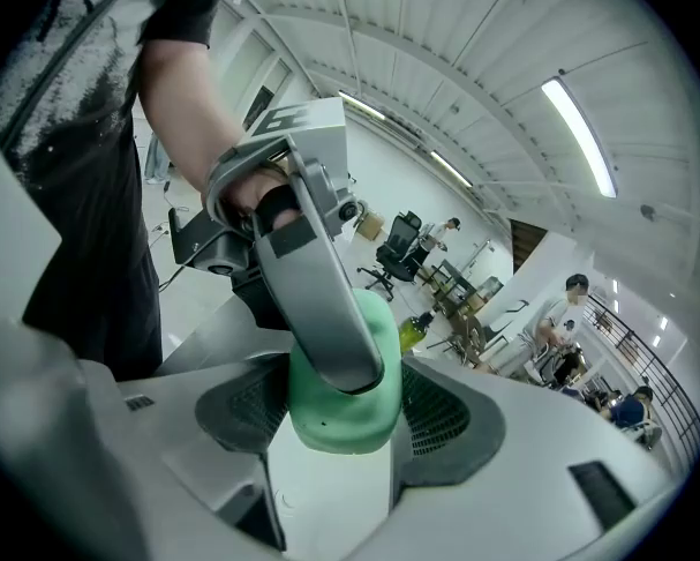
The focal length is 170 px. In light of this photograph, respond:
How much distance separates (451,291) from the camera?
3409 mm

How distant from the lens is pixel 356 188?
4.568 meters

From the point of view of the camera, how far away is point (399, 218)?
2.408m

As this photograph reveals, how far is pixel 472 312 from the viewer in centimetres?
311.3

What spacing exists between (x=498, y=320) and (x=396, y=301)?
212.4 centimetres

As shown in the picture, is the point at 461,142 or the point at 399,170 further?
the point at 399,170

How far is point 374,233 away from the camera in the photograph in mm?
4380

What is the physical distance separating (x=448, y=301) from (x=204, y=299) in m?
4.004

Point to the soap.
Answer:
(341,427)

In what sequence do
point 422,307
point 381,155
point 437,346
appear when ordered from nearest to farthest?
point 437,346 < point 422,307 < point 381,155

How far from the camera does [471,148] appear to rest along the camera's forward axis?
7.974 ft

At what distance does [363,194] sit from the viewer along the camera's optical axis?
4.604 meters

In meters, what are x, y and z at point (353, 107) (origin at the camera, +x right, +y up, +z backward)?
(0.124, 4.582, -3.444)

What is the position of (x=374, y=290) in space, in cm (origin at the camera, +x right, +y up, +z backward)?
(34.5, -14.1, -247.7)

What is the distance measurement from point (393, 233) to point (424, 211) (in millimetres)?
2826

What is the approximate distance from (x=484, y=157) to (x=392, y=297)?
3173mm

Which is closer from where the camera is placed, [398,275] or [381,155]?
[398,275]

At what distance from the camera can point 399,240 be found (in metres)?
2.499
